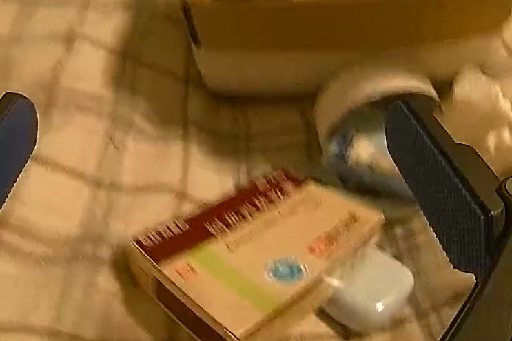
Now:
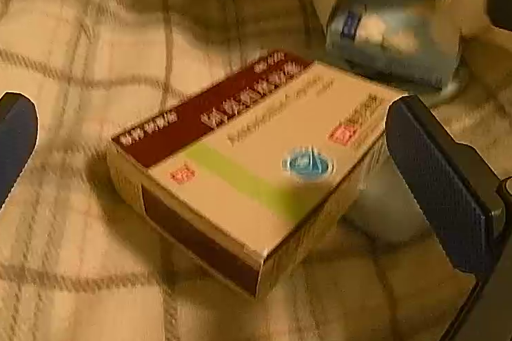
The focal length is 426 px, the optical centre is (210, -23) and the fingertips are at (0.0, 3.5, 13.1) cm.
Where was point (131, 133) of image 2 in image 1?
[150, 237]
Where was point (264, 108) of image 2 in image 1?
[261, 222]
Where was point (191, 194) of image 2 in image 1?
[192, 287]
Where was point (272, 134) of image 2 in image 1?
[262, 245]
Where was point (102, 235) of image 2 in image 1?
[120, 312]
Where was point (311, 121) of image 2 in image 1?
[296, 236]
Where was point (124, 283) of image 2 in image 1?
out of view
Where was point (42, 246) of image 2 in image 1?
[74, 317]
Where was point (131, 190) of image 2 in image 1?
[146, 280]
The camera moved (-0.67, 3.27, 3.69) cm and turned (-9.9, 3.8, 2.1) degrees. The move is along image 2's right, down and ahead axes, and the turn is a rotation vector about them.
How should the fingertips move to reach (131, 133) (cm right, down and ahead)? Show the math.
Match in image 1: (150, 237)
Lens distortion: too large to triangulate
Depth ≈ 13.9 cm
Right of the camera ≈ -2.7 cm
Down from the camera ≈ 5.4 cm
From the fingertips = (right, down, depth) − fingertips = (-2.7, 5.4, 13.9) − (0.0, 3.5, 13.1) = (-2.7, 1.9, 0.8) cm
Is that point where the fingertips would close? no
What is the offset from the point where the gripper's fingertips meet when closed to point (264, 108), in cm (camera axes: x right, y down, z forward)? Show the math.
Match in image 1: (261, 222)
Lens distortion: too large to triangulate
Depth ≈ 15.6 cm
Right of the camera ≈ 2.1 cm
Down from the camera ≈ 5.0 cm
From the fingertips = (right, down, depth) − fingertips = (2.1, 5.0, 15.6) − (0.0, 3.5, 13.1) = (2.1, 1.5, 2.5) cm
Is that point where the fingertips would close? no
